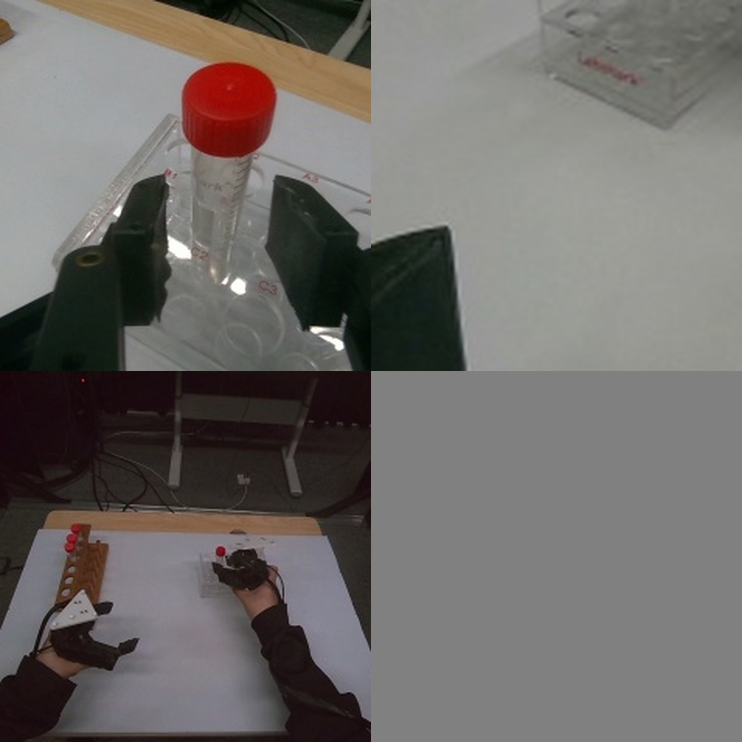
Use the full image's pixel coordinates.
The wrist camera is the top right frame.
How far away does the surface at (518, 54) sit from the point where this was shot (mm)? 385 mm
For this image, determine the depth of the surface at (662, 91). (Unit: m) 0.317 m
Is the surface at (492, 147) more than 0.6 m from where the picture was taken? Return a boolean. false
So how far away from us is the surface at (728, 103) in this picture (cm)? 34.0 cm
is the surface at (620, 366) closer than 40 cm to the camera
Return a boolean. true
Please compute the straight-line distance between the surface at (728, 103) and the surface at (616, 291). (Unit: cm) 13.5 cm
